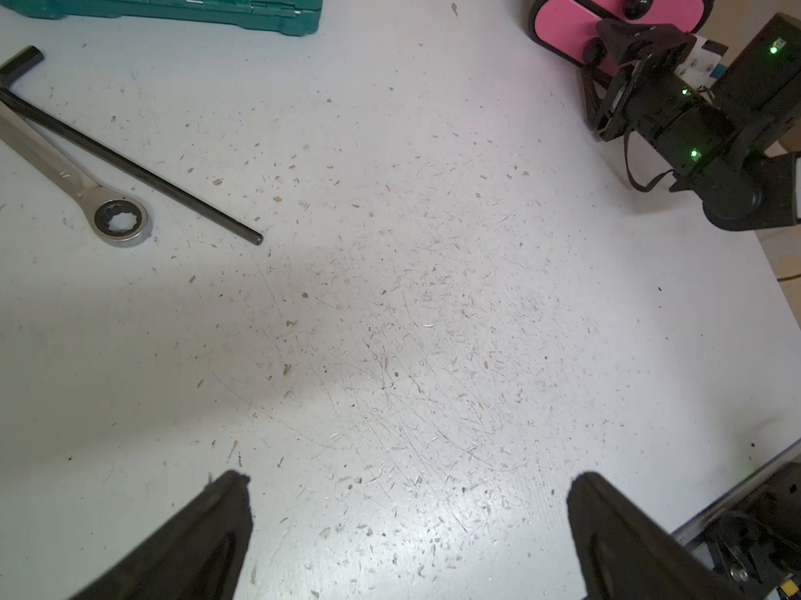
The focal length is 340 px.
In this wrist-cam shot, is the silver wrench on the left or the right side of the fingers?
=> Left
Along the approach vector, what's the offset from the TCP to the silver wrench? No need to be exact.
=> 7 inches
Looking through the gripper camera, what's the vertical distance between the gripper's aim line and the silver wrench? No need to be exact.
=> Up by 1 inch
